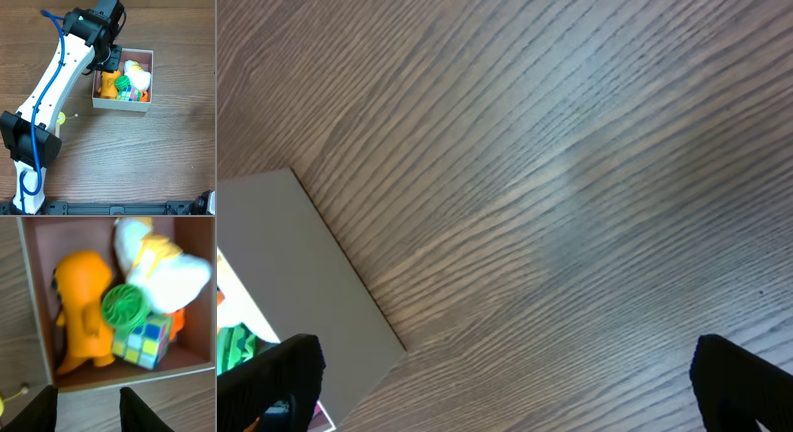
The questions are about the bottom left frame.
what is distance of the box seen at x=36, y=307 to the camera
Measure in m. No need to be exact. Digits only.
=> 0.18
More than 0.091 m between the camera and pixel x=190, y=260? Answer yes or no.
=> yes
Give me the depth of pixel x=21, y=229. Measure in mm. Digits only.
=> 161
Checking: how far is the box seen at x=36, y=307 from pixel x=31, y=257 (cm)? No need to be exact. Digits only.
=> 5
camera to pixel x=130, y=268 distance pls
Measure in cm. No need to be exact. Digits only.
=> 22
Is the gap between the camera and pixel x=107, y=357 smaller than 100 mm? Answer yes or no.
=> no
